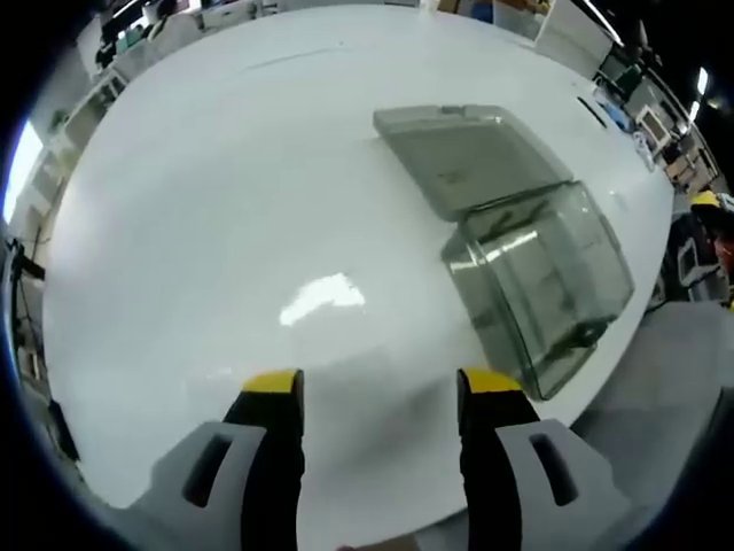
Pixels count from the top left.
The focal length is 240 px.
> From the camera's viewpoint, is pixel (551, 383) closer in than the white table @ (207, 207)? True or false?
true
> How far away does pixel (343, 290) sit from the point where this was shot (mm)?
153
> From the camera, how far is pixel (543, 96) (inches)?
12.2
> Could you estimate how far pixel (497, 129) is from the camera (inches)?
8.2
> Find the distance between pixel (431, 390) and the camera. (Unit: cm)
13.7
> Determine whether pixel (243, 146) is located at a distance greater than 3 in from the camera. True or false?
true
